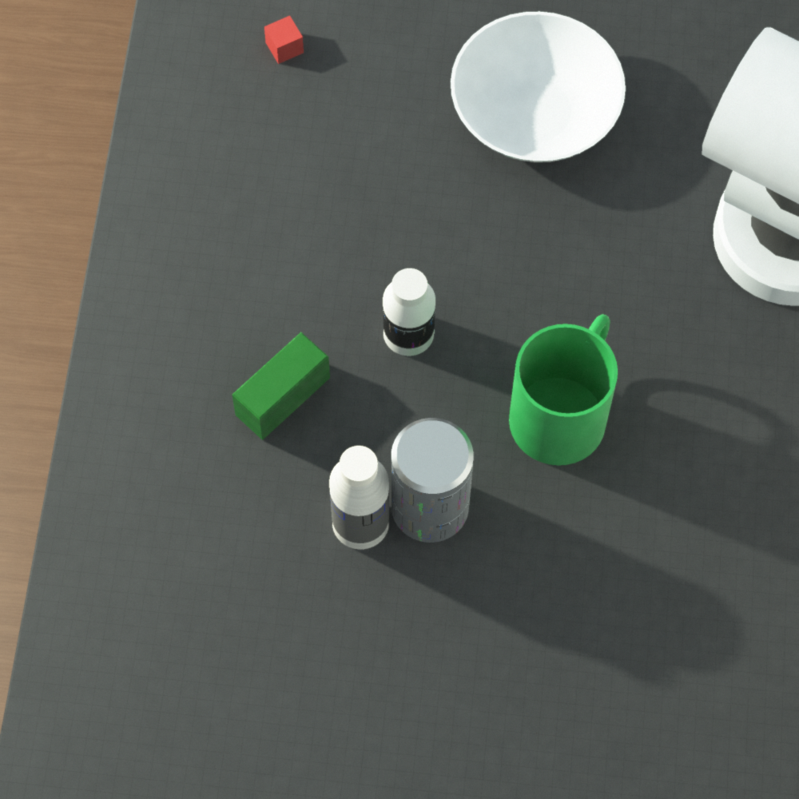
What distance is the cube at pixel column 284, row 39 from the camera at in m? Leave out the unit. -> 1.97
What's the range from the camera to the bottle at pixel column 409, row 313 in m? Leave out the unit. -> 1.80
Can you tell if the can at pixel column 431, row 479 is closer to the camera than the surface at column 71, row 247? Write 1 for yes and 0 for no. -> 1
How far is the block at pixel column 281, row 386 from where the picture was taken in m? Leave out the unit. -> 1.80
